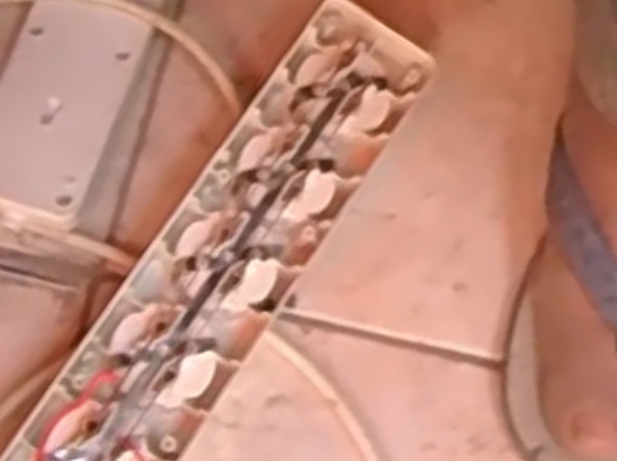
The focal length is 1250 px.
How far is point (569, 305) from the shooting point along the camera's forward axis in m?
0.489

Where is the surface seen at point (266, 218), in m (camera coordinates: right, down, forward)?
(-0.017, -0.005, 0.495)

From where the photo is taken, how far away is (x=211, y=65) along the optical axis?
541 mm

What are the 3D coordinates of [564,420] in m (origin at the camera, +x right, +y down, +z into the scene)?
(0.095, 0.071, 0.476)

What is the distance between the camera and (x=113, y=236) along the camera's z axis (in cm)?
51.9

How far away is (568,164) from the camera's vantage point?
507 millimetres

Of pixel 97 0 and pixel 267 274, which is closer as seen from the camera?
pixel 267 274

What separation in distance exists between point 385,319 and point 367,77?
10.0 cm

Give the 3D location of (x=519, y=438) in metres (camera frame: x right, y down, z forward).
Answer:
(0.082, 0.081, 0.494)

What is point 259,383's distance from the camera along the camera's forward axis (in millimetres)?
501

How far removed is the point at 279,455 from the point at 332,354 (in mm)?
46

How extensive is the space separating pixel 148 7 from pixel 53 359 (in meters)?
0.159

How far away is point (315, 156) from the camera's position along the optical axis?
19.86 inches

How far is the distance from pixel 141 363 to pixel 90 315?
4.6 centimetres

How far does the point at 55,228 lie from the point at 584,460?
0.227 m

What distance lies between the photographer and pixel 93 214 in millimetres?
519

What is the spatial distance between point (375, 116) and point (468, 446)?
5.41 inches

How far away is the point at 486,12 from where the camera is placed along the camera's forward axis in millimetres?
574

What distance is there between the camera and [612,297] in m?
0.478
